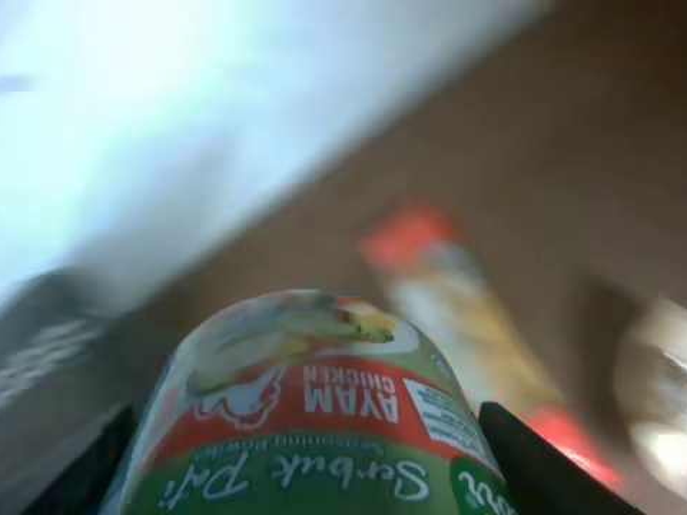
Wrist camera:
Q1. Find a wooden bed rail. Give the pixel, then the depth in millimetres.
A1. can't see any wooden bed rail

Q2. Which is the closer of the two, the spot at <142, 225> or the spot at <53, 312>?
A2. the spot at <53, 312>

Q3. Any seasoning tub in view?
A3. yes

